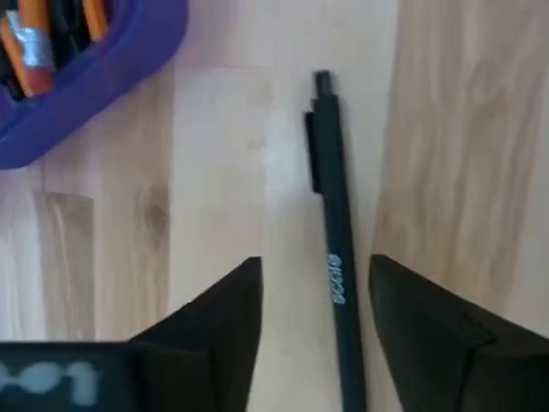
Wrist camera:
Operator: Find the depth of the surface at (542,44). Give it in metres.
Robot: 0.112 metres.
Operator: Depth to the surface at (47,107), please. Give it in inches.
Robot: 5.4 inches.
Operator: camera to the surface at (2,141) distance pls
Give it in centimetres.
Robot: 14.6 centimetres.
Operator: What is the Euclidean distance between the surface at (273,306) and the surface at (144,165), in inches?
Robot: 3.3 inches.
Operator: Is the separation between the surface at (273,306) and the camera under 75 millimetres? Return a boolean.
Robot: False
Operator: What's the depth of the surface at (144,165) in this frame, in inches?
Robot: 6.6 inches.
